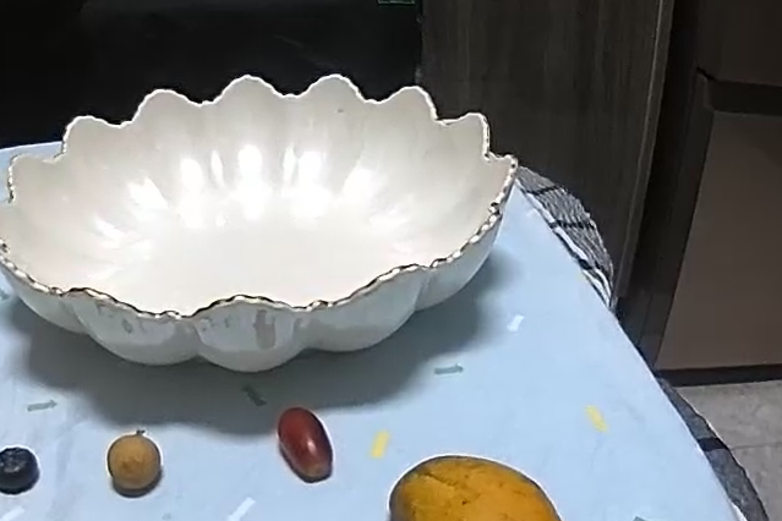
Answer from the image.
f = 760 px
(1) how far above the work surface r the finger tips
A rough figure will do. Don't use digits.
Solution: One hundred fourteen millimetres
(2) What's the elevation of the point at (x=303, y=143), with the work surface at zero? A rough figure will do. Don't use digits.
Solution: Thirty-two millimetres
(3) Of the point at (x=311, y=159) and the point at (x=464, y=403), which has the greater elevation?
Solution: The point at (x=311, y=159)
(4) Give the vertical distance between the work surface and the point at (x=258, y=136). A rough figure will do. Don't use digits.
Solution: Thirty-seven millimetres
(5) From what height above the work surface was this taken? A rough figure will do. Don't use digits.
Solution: Two hundred seventeen millimetres
